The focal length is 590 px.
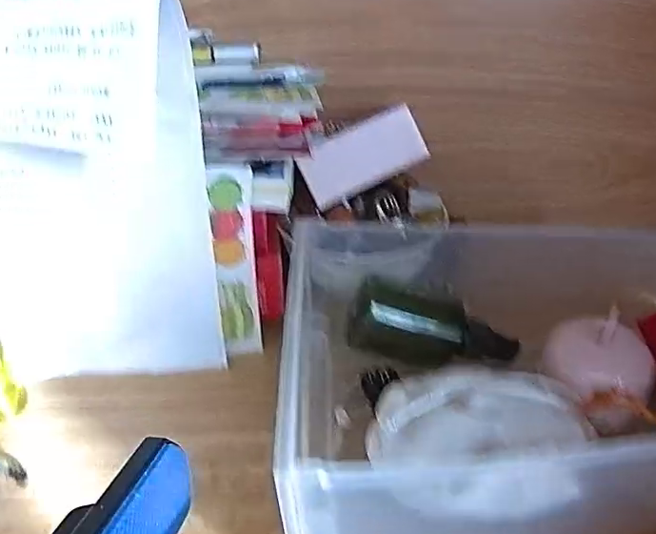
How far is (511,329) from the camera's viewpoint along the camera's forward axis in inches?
13.43

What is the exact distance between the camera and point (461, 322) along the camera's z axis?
30.0 centimetres

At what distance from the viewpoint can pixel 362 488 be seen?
0.174 metres

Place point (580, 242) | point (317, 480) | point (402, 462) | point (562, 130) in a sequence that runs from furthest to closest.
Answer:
1. point (562, 130)
2. point (580, 242)
3. point (402, 462)
4. point (317, 480)

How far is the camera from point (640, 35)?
1.219 feet

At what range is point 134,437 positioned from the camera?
0.280 meters

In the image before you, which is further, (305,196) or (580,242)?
(305,196)

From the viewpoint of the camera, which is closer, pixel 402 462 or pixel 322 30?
pixel 402 462

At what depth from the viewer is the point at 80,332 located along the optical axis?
11.97 inches

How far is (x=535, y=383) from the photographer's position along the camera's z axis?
0.773 feet

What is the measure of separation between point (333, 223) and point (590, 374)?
0.493 feet

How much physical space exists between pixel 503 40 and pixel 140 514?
1.232 ft

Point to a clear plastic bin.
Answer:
(481,509)

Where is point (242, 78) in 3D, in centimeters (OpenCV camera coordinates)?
(-4.8, -9.9, 29.9)

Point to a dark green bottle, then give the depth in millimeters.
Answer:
(409, 320), 291 millimeters

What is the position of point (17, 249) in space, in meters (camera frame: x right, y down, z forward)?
(-0.163, -0.009, 0.275)

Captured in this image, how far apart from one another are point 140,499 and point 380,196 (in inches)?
10.80

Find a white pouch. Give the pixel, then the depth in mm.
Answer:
[481,419], 212 mm

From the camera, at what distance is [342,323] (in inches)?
13.53

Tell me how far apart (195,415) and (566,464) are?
0.190 metres

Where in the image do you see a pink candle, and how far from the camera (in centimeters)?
(600, 361), 26.0 centimeters
